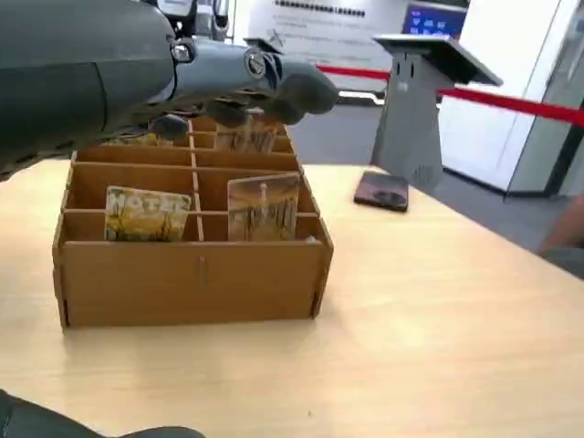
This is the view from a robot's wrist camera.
Prompt: Nudge the paler card at [262, 208] a little leftward in the picture: are the yellow card at [148, 213] and the paler card at [262, 208] then further apart or closer together?
Response: Closer together.

Prompt: If something is placed just right of the paler card at [262, 208] in the picture, is it on the side of the paler card at [262, 208] that faces the yellow card at [148, 213]?
Response: No.

